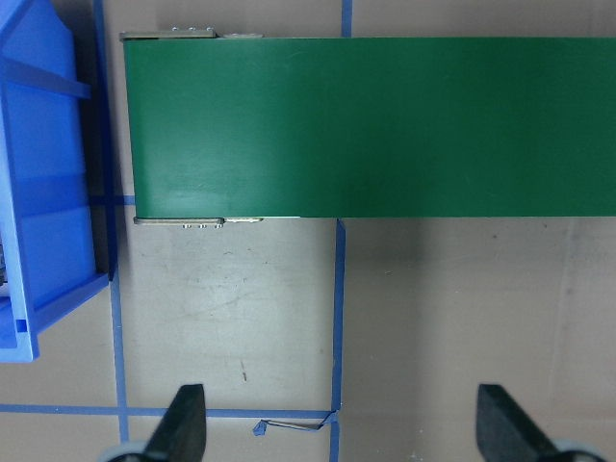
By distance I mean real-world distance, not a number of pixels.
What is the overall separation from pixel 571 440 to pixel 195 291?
455 mm

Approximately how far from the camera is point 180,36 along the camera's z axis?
367 millimetres

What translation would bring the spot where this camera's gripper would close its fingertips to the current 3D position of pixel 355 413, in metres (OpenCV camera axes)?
(0.038, 0.145, 0.341)

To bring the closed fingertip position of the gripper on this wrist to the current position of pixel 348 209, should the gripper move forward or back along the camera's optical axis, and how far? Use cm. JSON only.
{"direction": "forward", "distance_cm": 23.0}

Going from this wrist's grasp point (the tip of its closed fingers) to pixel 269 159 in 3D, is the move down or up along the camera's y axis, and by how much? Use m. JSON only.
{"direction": "up", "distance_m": 0.121}

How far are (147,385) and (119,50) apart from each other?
1.160ft

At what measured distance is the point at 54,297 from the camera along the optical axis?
0.386 metres

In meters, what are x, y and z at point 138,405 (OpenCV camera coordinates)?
(-0.194, 0.194, 0.501)

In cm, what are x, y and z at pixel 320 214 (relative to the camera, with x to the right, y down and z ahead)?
(0.9, -1.6, 39.1)

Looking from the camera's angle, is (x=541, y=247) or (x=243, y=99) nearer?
(x=243, y=99)

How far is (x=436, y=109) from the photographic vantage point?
0.378 metres

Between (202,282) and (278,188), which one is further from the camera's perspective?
(202,282)

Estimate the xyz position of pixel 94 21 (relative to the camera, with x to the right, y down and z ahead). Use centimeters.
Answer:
(-20.9, -20.5, 43.1)

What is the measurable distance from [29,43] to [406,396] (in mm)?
490

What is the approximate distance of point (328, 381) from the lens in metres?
0.495

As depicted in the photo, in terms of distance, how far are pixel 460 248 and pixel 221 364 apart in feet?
0.939

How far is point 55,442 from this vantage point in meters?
0.509

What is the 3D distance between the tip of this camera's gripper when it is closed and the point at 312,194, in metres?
0.246

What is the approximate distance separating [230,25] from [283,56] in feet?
0.319

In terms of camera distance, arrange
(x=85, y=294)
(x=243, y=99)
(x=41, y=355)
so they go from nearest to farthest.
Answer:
(x=243, y=99), (x=85, y=294), (x=41, y=355)

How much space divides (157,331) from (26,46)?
0.964ft

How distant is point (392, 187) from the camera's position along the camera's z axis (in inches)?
15.26

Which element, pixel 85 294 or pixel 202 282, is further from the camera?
pixel 202 282

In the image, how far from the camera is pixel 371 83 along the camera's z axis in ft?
1.229

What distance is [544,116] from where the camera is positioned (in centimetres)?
38.1

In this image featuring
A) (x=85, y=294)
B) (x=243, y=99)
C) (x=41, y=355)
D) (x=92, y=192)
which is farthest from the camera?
(x=41, y=355)

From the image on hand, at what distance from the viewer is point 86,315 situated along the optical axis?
48.2cm
